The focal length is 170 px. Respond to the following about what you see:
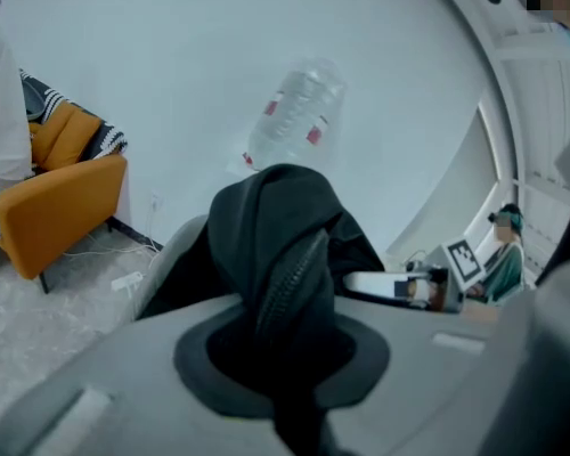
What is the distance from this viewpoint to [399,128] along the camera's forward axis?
0.808 m

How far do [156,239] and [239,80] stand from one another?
100.1 centimetres

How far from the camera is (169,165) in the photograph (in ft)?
2.243

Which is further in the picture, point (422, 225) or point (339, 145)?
point (422, 225)

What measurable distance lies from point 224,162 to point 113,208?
83.2 cm

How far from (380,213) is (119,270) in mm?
1785

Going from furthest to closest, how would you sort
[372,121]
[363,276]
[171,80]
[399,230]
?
[399,230], [372,121], [171,80], [363,276]

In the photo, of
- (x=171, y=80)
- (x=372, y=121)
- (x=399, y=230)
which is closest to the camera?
(x=171, y=80)

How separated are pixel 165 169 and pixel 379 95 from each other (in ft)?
3.790

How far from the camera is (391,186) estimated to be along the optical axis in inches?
39.87

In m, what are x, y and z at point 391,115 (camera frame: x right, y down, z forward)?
(0.605, -0.593, 0.757)

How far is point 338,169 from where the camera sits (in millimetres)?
849

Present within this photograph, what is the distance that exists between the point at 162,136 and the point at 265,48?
24.36 inches

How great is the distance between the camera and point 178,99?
21.23 inches

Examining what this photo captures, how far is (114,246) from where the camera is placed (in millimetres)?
875

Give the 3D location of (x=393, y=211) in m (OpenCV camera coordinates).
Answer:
(0.787, -0.102, 1.151)

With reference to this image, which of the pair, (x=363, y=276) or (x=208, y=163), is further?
(x=208, y=163)

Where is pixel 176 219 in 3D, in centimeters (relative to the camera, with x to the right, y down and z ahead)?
(-60.3, -3.5, 84.6)

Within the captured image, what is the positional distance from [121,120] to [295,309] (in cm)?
103.0

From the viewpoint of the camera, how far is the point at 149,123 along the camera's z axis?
55.6 cm

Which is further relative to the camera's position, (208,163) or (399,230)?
(399,230)

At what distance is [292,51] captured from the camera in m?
0.526

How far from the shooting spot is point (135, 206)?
2.500 feet
